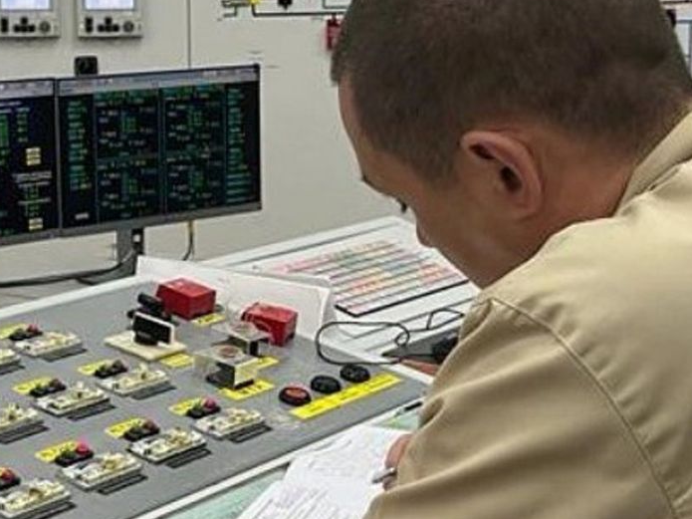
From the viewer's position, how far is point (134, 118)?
11.6 feet

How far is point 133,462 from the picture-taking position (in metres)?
1.81

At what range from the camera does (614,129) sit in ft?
3.85

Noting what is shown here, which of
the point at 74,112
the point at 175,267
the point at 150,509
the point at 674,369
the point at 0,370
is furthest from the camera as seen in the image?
the point at 74,112

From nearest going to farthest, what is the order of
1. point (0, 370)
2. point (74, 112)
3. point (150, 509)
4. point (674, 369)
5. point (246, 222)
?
point (674, 369) → point (150, 509) → point (0, 370) → point (74, 112) → point (246, 222)

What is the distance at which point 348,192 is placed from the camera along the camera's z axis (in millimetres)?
5059

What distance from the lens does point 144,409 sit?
1980 millimetres

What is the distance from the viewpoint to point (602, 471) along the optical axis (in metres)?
1.02

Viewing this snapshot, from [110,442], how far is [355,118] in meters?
0.78

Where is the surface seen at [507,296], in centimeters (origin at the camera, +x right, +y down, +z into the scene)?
(10, 2, 105)

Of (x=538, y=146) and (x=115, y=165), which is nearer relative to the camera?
(x=538, y=146)

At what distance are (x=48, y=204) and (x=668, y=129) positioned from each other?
2.38 meters

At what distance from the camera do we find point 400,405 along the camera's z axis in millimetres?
2145

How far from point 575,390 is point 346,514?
2.39 ft

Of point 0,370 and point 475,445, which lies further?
point 0,370

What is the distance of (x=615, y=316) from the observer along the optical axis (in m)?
1.02

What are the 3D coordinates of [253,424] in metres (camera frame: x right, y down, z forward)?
(-0.11, 0.20, 1.97)

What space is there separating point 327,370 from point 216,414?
29 centimetres

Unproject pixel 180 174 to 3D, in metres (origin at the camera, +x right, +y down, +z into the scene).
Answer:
(-0.37, -0.19, 3.64)

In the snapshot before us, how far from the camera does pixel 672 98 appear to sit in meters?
1.19

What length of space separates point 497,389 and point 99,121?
2535mm

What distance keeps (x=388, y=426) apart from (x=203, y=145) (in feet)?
5.78

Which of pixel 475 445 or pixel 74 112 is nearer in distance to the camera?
pixel 475 445
